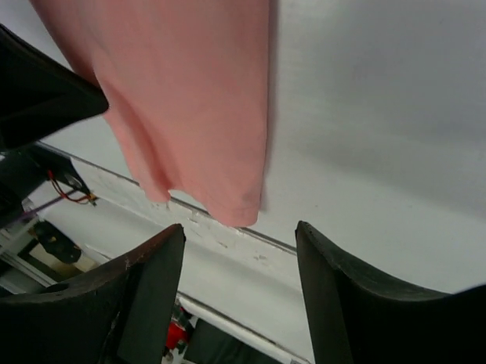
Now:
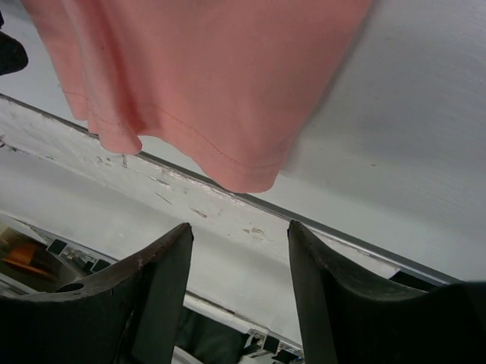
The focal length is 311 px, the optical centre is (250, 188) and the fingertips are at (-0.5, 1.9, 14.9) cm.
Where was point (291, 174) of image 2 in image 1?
[268, 213]
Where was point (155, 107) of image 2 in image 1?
[177, 173]
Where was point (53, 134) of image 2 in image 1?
[123, 188]
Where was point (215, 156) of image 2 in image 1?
[213, 202]
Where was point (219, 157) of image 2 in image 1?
[214, 203]
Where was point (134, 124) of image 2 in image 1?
[165, 183]
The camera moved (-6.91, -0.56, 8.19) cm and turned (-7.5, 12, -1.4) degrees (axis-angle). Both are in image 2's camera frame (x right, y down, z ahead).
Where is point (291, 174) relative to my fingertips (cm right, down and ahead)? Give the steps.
Same point in image 1: (268, 213)
Lens distortion: small
Without the rotation = (268, 213) rotated by (7.5, -12, 1.4) degrees = (202, 172)
Parallax in x = 202 - 291 = -89 px
Pixels from centre = 202 - 250 = -48 px
Depth = (focal length * move right - pixels from centre * move ahead) / parallax = (311 * (-6.91) - (-48) * 8.19) / (-89) = (-2149.01 - (-393.12)) / (-89) = -1755.89 / (-89) = 19.7 cm
Right of the camera = (x - centre x) * depth / focal length = (291 - 250) * 19.7 / 311 = 2.6 cm
Down from the camera = (y - centre y) * depth / focal length = (174 - 188) * 19.7 / 311 = -0.9 cm
From the fingertips = (right, down, depth) - fingertips = (2.6, -0.9, 19.7) - (-0.5, 1.9, 14.9) = (3.1, -2.8, 4.8) cm
If I closed now, would that point be between the fingertips? no
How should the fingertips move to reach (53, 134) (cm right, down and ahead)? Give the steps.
Same point in image 1: (123, 188)
Lens distortion: small, but there's too little parallax to triangulate reliably
Depth ≈ 27.9 cm
Right of the camera ≈ -17.9 cm
Down from the camera ≈ -4.9 cm
From the fingertips = (right, down, depth) - fingertips = (-17.9, -4.9, 27.9) - (-0.5, 1.9, 14.9) = (-17.4, -6.8, 13.0) cm
If I closed now, would that point be between the fingertips? no
